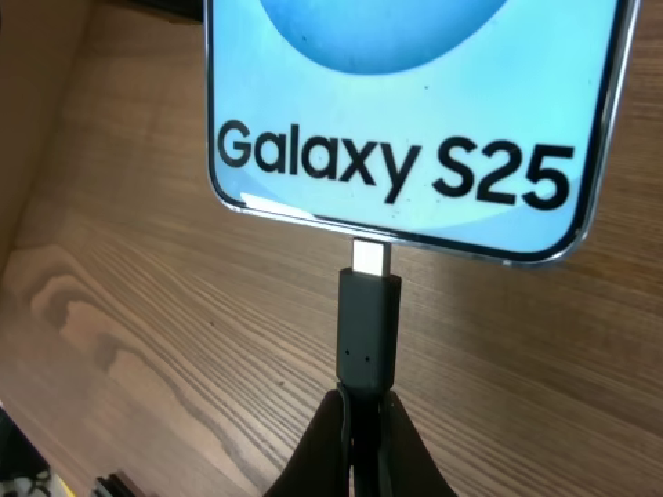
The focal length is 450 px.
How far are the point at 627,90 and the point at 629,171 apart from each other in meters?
0.056

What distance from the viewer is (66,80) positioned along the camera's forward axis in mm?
711

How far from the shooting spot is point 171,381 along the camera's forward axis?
0.463m

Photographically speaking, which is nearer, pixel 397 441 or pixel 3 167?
pixel 397 441

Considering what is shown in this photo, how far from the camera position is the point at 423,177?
0.070 meters

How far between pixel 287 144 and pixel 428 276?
0.865 feet

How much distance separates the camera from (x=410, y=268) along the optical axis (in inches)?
13.34

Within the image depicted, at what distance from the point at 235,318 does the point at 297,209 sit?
36.4 cm

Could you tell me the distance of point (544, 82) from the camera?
0.058m

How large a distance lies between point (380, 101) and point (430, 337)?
0.272 meters

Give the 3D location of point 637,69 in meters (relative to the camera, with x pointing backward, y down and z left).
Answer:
(-0.275, -0.117, -0.199)

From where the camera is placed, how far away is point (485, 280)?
0.305 meters

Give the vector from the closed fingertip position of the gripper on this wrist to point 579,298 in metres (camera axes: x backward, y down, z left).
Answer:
(-0.176, -0.003, -0.150)

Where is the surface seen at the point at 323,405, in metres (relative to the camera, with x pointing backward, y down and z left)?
(-0.083, 0.029, 0.001)

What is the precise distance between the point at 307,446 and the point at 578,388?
25.4cm

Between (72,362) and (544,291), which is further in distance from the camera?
(72,362)

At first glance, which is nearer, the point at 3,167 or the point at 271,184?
the point at 271,184

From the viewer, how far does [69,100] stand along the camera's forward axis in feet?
2.285

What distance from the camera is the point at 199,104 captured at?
522mm

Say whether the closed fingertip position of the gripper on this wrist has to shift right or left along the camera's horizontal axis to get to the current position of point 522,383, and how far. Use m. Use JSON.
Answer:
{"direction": "right", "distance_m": 0.117}

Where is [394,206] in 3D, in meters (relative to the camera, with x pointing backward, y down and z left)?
(-0.073, -0.007, -0.010)

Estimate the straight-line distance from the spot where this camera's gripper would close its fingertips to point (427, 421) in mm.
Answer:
241

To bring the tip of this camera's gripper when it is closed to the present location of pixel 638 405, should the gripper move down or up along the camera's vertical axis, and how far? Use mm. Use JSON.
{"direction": "down", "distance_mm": 56}

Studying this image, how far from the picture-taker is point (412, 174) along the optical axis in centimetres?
7.1

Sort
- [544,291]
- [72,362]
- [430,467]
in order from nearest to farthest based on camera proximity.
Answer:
[430,467] → [544,291] → [72,362]

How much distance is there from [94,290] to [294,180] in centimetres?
56.6

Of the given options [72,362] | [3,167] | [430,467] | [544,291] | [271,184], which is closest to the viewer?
[430,467]
